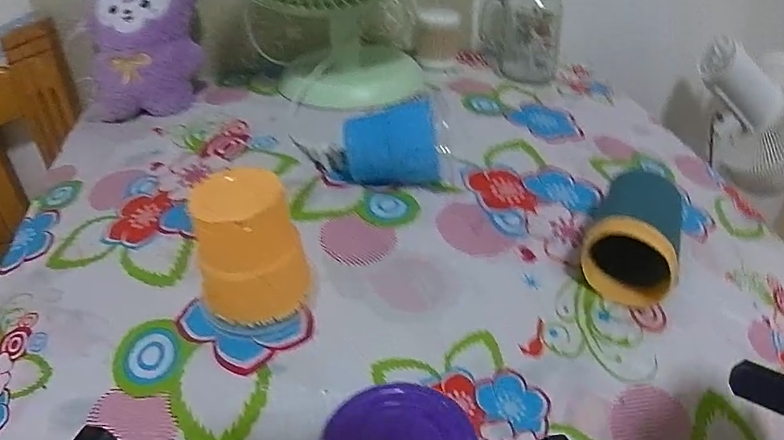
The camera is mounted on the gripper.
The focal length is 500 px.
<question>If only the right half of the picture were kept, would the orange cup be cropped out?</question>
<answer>yes</answer>
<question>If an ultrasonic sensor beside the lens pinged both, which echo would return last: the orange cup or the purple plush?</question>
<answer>the purple plush</answer>
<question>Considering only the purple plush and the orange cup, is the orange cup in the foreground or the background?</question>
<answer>the foreground</answer>
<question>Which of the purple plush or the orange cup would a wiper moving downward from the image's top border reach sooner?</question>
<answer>the purple plush</answer>
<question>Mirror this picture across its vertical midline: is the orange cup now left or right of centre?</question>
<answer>right</answer>
